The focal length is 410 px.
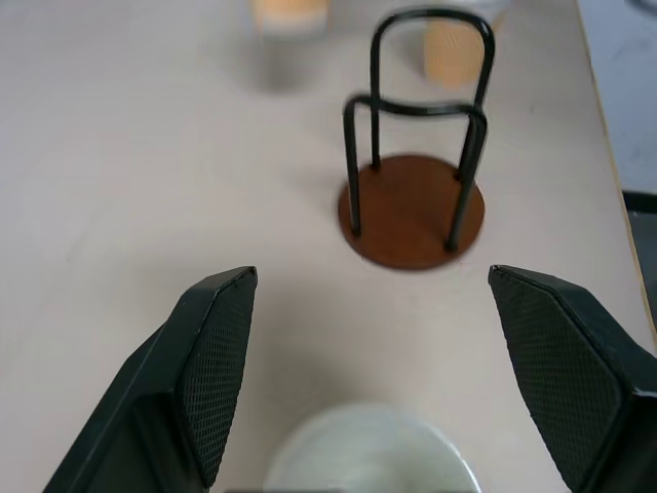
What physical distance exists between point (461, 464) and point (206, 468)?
0.381 feet

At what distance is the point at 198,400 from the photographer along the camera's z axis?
0.216 feet

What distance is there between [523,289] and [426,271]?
7.11 inches

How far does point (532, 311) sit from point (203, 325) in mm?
65

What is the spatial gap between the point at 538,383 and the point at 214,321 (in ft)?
0.212

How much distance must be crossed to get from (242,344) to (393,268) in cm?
19.0

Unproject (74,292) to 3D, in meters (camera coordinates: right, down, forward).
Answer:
(-0.180, 0.031, 0.285)

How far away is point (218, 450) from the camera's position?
0.074m

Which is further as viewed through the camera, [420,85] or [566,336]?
[420,85]

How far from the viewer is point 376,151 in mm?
311

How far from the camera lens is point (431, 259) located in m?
0.267

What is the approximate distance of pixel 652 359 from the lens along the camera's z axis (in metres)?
0.061

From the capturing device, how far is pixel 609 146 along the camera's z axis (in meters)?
0.317

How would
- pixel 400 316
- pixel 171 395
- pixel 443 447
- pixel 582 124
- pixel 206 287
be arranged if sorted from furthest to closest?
pixel 582 124
pixel 400 316
pixel 443 447
pixel 206 287
pixel 171 395

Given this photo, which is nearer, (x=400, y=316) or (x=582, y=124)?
(x=400, y=316)

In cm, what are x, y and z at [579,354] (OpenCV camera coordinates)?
(4.2, 1.8, 6.7)

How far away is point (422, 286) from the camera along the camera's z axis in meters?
0.261

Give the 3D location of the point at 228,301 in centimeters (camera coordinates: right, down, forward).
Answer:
(-2.0, 1.1, 8.2)

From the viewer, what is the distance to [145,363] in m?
0.063

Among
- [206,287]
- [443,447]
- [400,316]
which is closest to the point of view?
[206,287]

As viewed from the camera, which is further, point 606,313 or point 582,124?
point 582,124

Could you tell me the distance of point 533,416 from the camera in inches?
3.25
